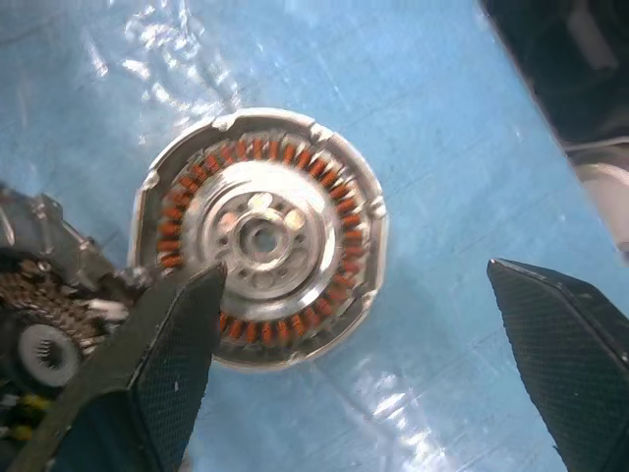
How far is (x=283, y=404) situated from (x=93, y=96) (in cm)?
16.0

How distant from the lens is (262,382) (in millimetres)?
173

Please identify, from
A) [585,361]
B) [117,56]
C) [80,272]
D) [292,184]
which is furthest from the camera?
[117,56]

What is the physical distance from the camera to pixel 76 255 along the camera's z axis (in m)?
0.107

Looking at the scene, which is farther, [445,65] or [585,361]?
[445,65]

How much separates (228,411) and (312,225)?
0.093 m

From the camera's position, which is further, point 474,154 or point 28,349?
point 474,154

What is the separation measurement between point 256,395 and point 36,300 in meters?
0.099

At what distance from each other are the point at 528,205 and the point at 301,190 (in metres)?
0.115

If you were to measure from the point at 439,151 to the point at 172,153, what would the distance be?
4.63 inches

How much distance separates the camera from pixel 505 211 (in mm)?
184

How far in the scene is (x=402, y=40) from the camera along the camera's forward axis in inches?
7.04

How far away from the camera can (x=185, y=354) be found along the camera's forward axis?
7.6cm

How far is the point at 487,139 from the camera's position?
183mm

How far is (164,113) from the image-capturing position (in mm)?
170

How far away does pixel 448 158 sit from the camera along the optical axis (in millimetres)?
181

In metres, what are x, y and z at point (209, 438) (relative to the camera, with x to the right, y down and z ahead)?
(-0.047, 0.089, 0.171)

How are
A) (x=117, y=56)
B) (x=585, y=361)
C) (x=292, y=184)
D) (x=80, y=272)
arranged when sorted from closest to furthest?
(x=585, y=361) → (x=80, y=272) → (x=292, y=184) → (x=117, y=56)

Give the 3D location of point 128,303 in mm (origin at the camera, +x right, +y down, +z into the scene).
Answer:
(-57, 20, 116)

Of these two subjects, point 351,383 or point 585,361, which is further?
point 351,383

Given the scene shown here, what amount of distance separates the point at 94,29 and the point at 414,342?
0.658 feet

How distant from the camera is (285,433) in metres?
0.174

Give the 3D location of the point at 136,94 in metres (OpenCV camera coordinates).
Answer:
(-0.079, -0.063, 0.168)
